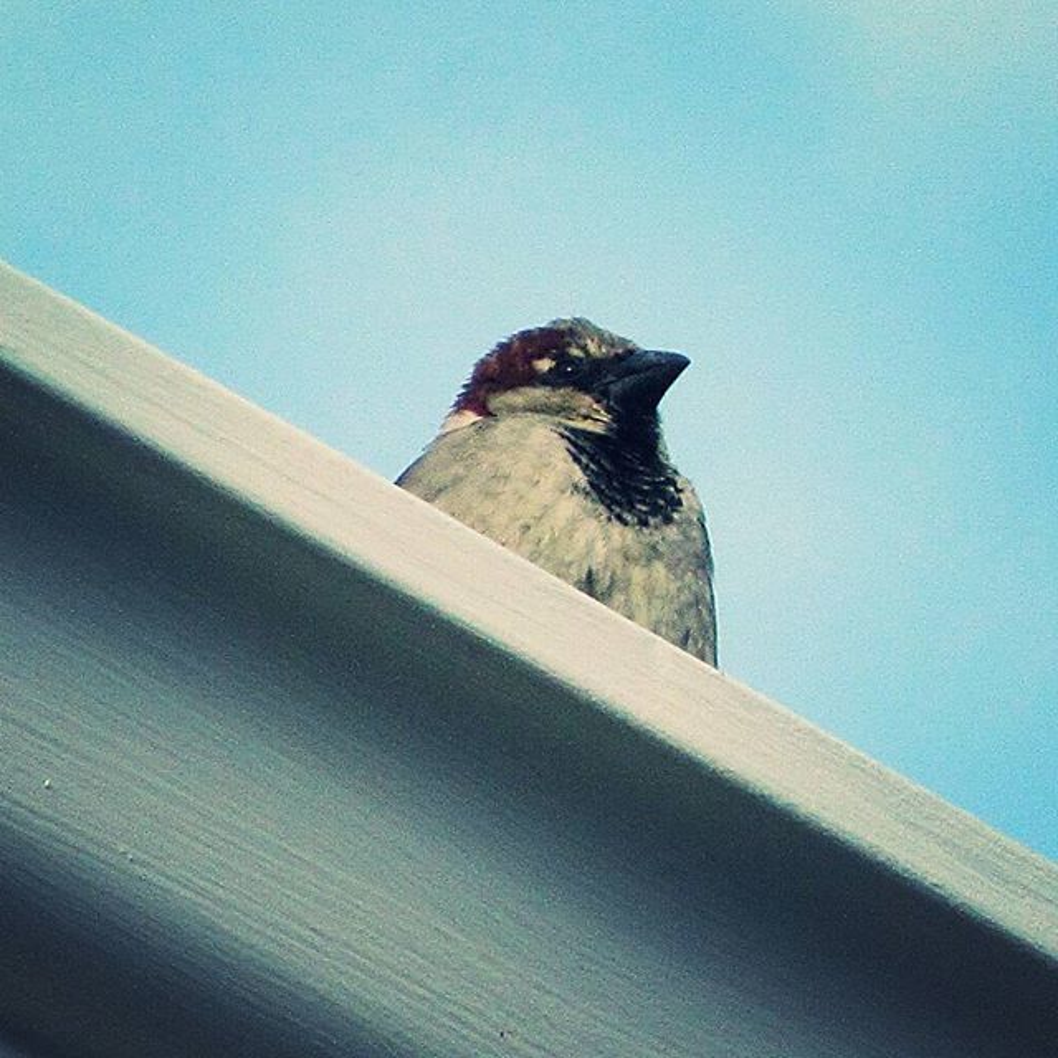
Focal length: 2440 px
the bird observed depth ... 0.359 m
